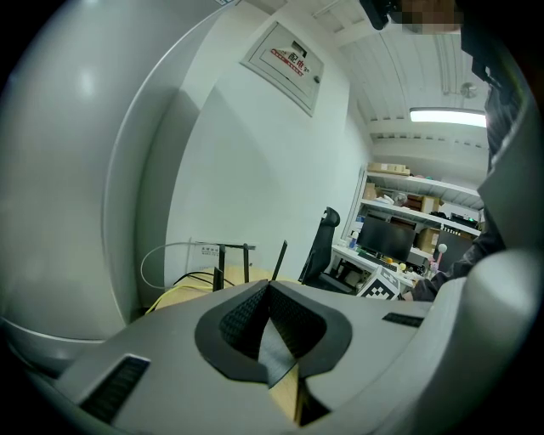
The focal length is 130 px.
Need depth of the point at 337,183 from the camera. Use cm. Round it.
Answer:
139 centimeters
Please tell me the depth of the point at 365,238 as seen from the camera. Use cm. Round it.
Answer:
137 centimeters
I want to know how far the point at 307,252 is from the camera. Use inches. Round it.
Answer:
37 inches
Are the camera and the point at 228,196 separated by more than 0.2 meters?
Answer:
yes
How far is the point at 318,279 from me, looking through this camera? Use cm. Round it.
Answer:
84 centimeters
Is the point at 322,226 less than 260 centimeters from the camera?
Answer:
yes
